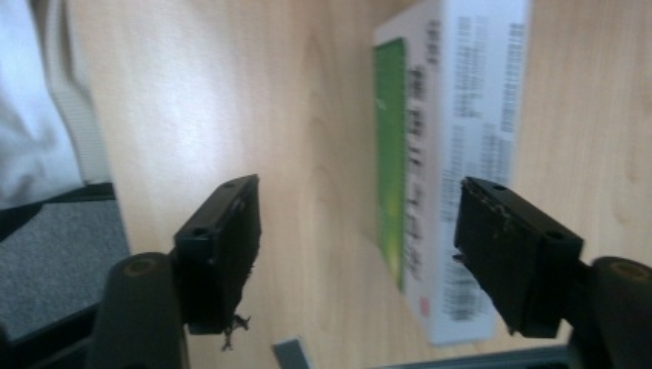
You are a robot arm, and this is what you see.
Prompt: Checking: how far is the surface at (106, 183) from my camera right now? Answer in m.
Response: Roughly 0.298 m

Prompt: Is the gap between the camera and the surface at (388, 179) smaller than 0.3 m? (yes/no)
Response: Yes

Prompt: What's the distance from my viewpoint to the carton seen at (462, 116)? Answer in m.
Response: Roughly 0.122 m

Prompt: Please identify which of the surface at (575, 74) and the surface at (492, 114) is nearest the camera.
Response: The surface at (492, 114)

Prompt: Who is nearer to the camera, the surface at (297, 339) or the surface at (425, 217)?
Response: The surface at (425, 217)

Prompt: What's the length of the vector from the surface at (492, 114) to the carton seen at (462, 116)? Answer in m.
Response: Roughly 0.012 m

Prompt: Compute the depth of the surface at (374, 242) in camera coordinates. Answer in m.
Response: Roughly 0.234 m

